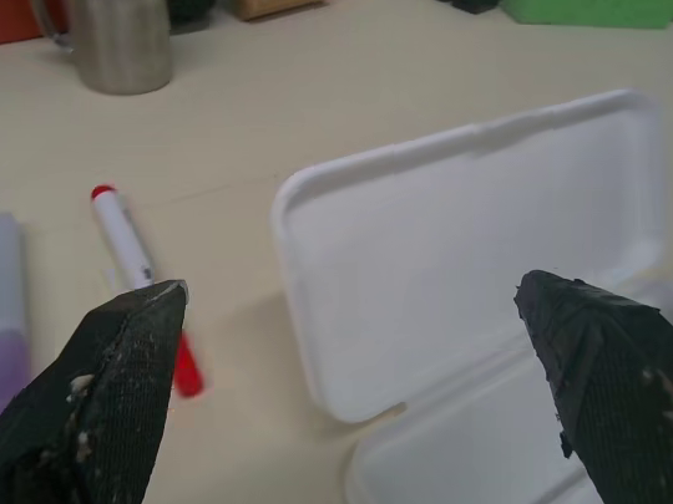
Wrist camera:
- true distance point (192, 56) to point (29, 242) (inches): 9.9
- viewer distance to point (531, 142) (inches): 7.9
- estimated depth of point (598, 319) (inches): 3.1
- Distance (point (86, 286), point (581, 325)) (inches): 8.7
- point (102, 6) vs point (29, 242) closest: point (29, 242)
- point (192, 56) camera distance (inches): 17.0
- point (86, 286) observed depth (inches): 9.2
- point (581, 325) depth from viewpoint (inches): 3.2
